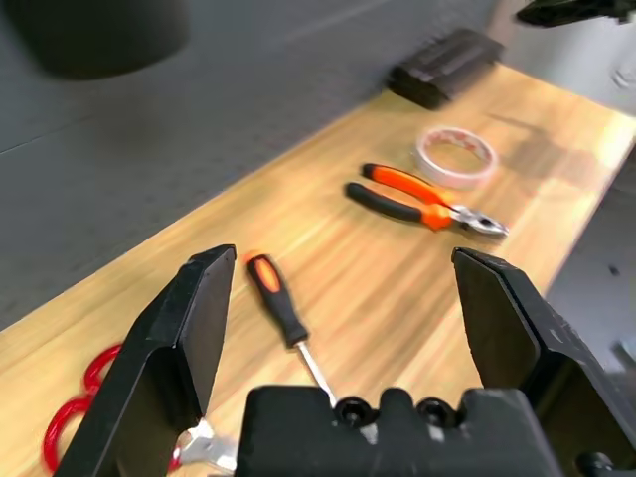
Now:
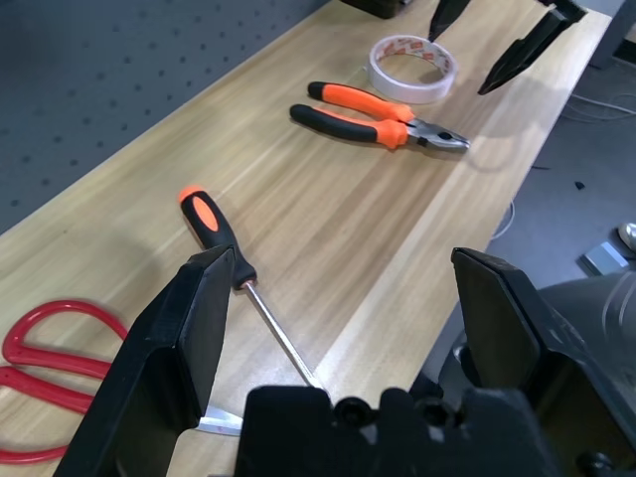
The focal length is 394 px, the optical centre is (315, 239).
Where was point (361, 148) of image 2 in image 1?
[407, 226]
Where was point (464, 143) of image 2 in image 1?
[503, 230]
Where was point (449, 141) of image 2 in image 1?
[489, 227]
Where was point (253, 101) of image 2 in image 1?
[312, 176]
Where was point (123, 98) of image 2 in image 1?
[205, 168]
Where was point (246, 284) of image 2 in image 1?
[298, 344]
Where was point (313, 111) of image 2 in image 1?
[365, 189]
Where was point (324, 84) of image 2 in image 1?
[375, 166]
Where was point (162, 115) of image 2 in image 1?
[232, 183]
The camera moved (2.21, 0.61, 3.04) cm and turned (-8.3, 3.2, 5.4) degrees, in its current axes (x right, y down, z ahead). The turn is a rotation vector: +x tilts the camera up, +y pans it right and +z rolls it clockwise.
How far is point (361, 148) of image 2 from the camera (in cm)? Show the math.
Match in image 1: (407, 226)
Lens distortion: small
With the camera's turn undone = (407, 226) rotated by (8.3, -3.2, -5.4) degrees = (381, 161)
Shift in x = 381 - 361 = 20 px
Pixels from centre = 381 - 315 = 66 px
Depth = (focal length * move right - pixels from centre * move ahead) / shift = (394 * 2.21 - 66 * 3.04) / 20 = (870.74 - 200.64) / 20 = 670.1 / 20 = 33.5 cm
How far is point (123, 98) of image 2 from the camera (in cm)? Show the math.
Match in image 1: (205, 168)
Lens distortion: small
With the camera's turn undone = (205, 168) rotated by (8.3, -3.2, -5.4) degrees = (167, 118)
Shift in x = 167 - 123 = 44 px
Pixels from centre = 167 - 315 = -148 px
Depth = (focal length * move right - pixels from centre * move ahead) / shift = (394 * 2.21 - (-148) * 3.04) / 44 = (870.74 - (-449.92)) / 44 = 1320.66 / 44 = 30.0 cm
